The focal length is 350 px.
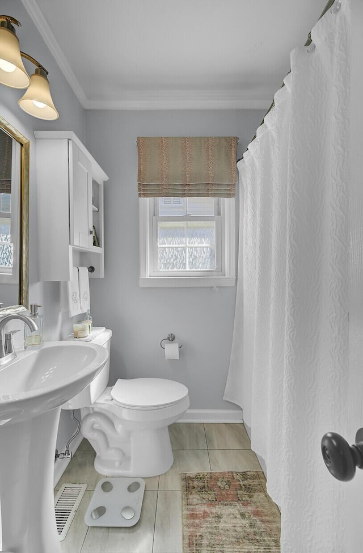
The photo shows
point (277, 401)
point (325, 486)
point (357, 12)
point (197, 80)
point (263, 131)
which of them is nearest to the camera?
point (357, 12)

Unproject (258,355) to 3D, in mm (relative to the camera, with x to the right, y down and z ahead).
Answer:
(410, 424, 1866)

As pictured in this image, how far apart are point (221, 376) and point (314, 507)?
1.55 metres

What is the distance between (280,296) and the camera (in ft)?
4.76

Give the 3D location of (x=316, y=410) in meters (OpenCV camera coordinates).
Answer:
(0.43, 0.43, 1.12)

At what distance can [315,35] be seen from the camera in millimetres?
1075

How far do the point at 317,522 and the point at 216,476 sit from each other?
100 centimetres

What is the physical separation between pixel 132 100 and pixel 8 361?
2.08 metres

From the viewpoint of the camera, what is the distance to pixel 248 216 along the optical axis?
229 centimetres

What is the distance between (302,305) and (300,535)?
0.76m

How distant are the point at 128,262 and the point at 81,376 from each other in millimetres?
1639

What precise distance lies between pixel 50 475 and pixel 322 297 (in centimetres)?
116

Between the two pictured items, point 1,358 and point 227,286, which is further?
point 227,286

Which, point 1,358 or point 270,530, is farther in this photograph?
point 270,530

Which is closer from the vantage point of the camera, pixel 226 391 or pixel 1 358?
pixel 1 358

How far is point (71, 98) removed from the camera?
7.60ft

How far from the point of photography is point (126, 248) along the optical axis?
8.61ft

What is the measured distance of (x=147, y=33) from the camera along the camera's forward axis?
1.92 m

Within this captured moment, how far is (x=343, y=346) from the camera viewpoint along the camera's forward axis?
938 mm

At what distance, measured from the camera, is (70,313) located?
2.03 m

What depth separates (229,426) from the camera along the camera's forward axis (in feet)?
8.57

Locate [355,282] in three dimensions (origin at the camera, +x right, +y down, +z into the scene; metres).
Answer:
(0.28, 0.01, 0.57)

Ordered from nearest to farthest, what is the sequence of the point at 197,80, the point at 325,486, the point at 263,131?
1. the point at 325,486
2. the point at 263,131
3. the point at 197,80
